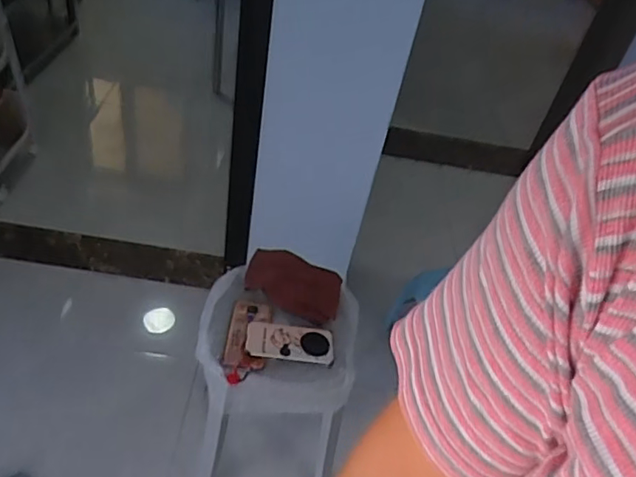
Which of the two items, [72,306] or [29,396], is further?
[72,306]

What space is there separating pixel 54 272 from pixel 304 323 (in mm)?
964

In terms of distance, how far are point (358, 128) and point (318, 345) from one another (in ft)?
1.893

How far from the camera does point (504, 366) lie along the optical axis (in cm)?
24.3

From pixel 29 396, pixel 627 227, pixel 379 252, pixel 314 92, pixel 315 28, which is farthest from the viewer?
pixel 379 252

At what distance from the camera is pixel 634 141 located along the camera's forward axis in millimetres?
194

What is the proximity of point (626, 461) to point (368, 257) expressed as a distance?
6.416 ft

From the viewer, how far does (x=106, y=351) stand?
153.9 cm

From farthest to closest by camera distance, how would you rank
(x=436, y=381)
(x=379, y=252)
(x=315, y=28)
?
(x=379, y=252) → (x=315, y=28) → (x=436, y=381)

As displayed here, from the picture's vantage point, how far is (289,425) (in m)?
1.306

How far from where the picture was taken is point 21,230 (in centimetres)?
176.9

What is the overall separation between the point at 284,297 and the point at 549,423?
932 millimetres

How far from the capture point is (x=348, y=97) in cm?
123.6

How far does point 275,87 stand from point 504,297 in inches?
38.52

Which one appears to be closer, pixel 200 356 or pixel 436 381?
pixel 436 381

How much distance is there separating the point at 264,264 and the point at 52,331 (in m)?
0.786

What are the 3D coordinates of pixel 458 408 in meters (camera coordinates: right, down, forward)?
(0.067, 0.081, 0.266)

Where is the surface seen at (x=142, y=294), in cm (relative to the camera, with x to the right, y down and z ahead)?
(-52.4, 16.9, 166.5)

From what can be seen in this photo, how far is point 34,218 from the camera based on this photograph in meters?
2.082

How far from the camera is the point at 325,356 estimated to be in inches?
41.05

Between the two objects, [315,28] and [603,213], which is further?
[315,28]

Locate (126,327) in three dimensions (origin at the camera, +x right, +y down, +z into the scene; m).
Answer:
(-0.546, 0.254, 1.589)

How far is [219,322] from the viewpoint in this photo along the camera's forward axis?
3.424 ft
